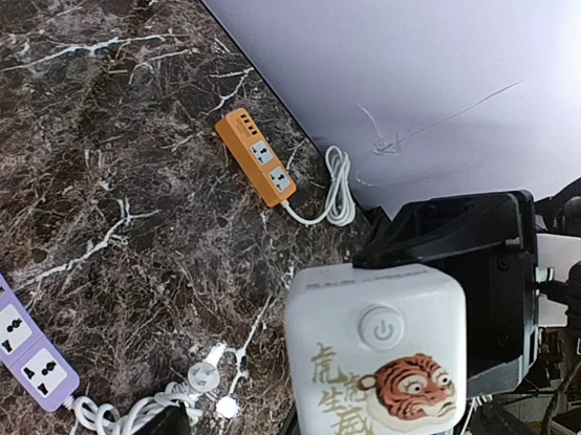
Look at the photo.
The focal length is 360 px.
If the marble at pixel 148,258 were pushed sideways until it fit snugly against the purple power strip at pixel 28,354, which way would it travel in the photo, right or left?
left
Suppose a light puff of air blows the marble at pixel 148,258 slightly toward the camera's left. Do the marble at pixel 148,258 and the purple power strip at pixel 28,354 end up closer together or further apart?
closer together
